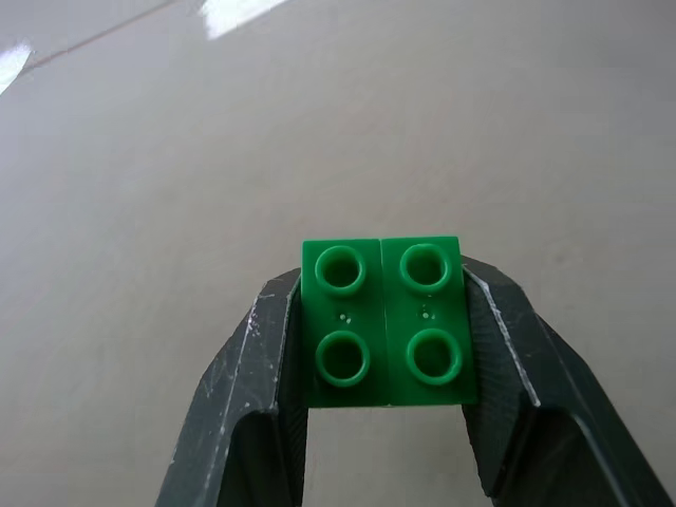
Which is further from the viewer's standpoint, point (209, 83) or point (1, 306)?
point (209, 83)

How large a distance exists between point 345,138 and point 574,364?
0.139m

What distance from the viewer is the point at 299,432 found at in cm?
7.3

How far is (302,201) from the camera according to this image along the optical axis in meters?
0.166

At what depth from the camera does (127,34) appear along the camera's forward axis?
222 mm

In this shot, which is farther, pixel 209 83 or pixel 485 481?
pixel 209 83

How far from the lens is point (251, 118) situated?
18.9 centimetres

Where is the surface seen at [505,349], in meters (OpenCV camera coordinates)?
(0.026, 0.015, 0.064)

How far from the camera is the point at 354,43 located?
0.688ft

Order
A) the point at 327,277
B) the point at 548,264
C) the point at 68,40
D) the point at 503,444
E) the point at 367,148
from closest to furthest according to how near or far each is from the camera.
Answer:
1. the point at 503,444
2. the point at 327,277
3. the point at 548,264
4. the point at 367,148
5. the point at 68,40

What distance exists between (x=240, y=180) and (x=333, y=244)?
0.327 feet

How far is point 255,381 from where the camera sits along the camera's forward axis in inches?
2.42

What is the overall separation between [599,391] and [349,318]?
0.138ft

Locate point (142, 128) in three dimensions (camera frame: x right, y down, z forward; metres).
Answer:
(-0.090, -0.058, 0.189)

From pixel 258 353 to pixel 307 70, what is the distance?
17.2 centimetres

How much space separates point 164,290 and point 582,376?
0.134m

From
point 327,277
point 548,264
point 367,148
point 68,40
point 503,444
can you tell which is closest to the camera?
point 503,444

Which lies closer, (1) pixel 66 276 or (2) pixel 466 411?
(2) pixel 466 411

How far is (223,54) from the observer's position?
0.690 feet

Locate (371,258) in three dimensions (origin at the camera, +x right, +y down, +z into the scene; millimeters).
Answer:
(7, 1, 84)

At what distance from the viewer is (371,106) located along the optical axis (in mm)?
189

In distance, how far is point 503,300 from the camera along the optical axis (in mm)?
72

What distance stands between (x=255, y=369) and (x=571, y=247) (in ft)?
0.430
